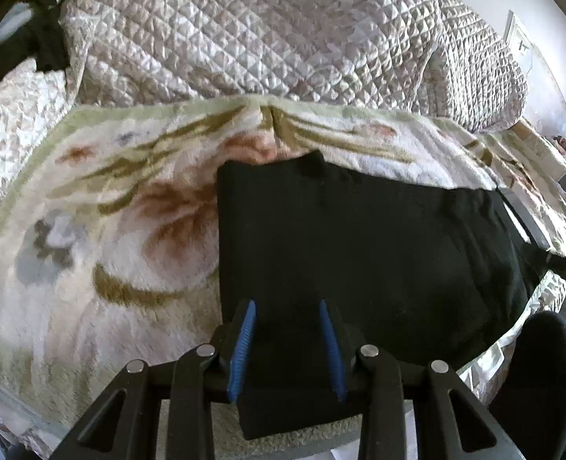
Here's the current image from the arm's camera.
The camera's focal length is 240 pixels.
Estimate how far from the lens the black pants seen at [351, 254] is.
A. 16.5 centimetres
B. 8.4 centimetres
A
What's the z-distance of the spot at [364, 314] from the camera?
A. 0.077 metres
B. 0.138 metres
B
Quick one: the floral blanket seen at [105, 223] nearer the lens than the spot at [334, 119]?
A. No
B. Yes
B
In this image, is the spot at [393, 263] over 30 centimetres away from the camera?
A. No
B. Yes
A
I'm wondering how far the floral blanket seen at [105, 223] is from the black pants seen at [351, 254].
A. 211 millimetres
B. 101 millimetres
A
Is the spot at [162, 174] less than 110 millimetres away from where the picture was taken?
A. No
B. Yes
A
